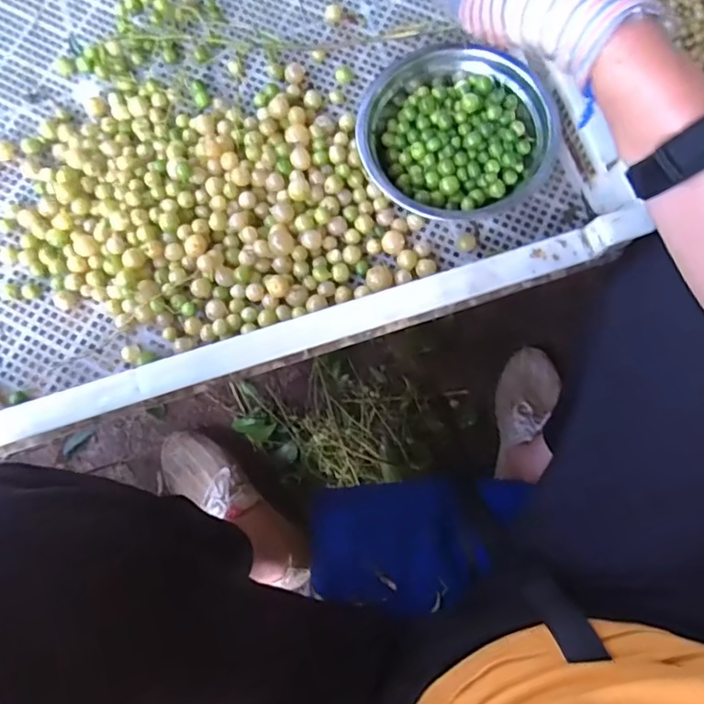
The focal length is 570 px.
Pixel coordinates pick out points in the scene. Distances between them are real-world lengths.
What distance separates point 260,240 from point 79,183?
156 mm

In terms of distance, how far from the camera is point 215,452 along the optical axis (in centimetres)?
70.4

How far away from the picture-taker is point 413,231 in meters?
0.462

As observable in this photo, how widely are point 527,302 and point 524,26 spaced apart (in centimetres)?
48.0

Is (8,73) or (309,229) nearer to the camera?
(309,229)

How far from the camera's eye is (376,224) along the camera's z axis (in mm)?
454

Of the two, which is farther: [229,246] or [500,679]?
[229,246]

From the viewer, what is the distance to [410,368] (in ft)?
2.491

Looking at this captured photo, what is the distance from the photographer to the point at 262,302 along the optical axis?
442 millimetres

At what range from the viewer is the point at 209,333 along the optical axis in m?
0.433

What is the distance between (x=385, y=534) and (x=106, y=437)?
1.349ft

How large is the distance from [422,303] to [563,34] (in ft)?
0.608

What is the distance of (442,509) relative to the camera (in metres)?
0.547

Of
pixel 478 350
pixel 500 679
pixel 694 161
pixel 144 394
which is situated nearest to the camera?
pixel 694 161

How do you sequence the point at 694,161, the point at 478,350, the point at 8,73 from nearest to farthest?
the point at 694,161, the point at 8,73, the point at 478,350

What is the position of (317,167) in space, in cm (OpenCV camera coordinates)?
(-2.8, -15.0, 45.8)

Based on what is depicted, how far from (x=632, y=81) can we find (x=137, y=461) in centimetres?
67.9

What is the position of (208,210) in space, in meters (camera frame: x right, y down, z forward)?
(-0.116, -0.115, 0.457)

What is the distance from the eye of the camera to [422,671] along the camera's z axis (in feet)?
1.342

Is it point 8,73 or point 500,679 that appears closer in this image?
point 500,679

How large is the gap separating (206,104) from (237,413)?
1.296 ft

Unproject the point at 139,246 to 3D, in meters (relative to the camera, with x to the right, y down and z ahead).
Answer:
(-0.165, -0.082, 0.440)

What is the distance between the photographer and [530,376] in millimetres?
722
